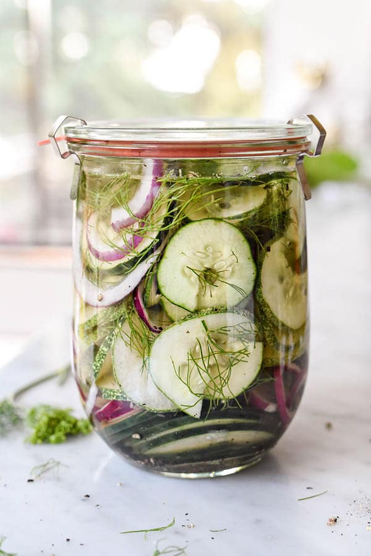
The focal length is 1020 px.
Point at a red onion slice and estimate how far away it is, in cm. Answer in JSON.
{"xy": [110, 290], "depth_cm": 44.2}
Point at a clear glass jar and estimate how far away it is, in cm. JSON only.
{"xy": [190, 288], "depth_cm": 42.5}
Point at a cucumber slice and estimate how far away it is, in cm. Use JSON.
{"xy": [212, 441], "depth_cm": 45.2}
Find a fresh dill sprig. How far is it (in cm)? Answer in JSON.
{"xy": [216, 360], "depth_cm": 43.5}
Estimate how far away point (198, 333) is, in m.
0.431
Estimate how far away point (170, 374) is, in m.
0.437
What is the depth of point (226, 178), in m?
0.428
